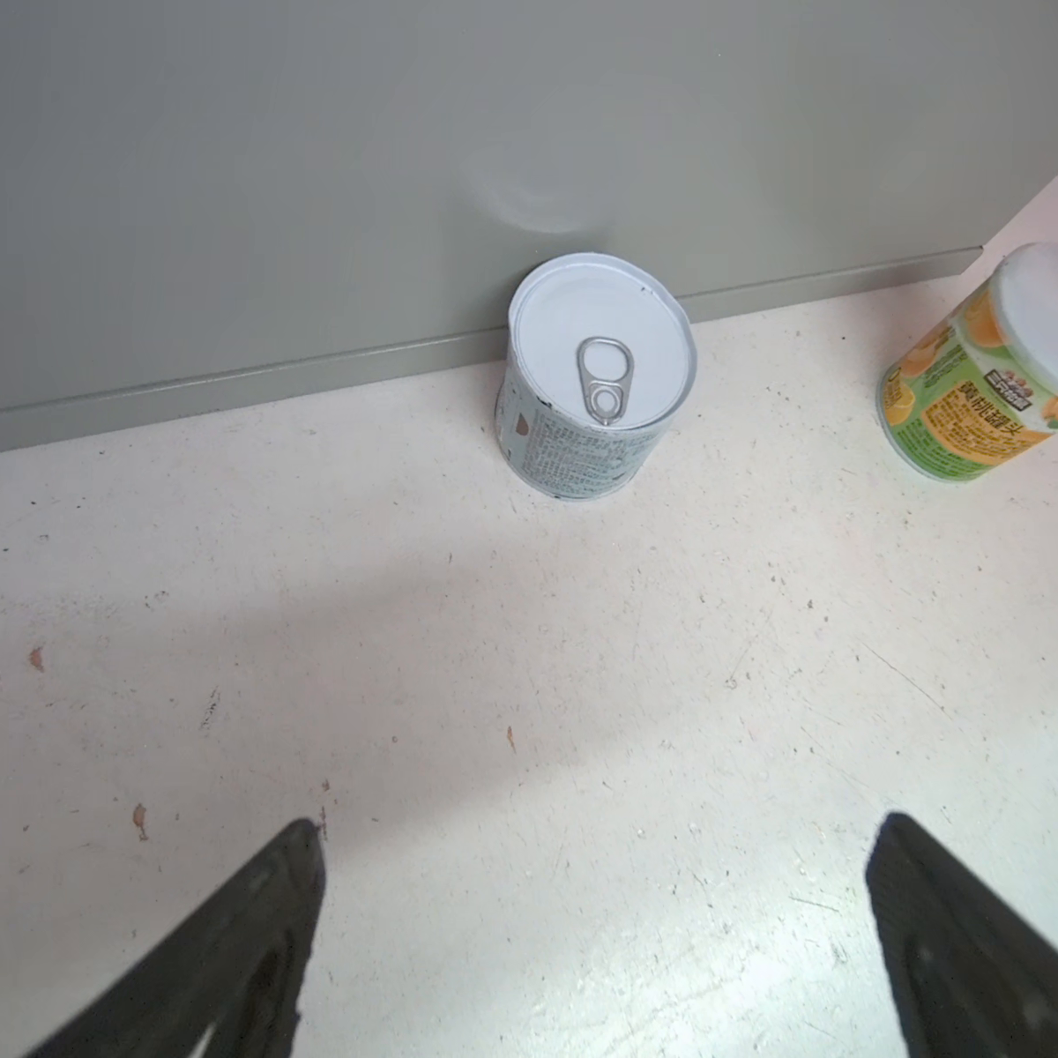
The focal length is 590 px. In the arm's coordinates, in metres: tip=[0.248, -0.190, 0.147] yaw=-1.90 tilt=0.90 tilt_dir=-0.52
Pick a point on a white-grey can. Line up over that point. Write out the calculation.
White-grey can: at (601, 361)
Where the gripper would land: (495, 827)
Offset right in the picture ≈ 0.023 m
Offset up in the picture ≈ 0.149 m
Picture right, in the arm's axes = (cos(yaw), sin(yaw)) = (cos(-1.90), sin(-1.90)) = (-0.323, -0.946)
Picture up, in the arm's axes = (-sin(yaw), cos(yaw)) = (0.946, -0.323)
Move = offset right × picture right + offset up × picture up = 0.023 × (-0.323, -0.946) + 0.149 × (0.946, -0.323) = (0.134, -0.070) m
New position = tip + move = (0.248, -0.190) + (0.134, -0.070) = (0.382, -0.260) m
Length of the move = √(0.134² + (-0.070)²) = 0.151 m
Lined up before moving (within 0.02 m)? 0.151 ≥ 0.02, so no
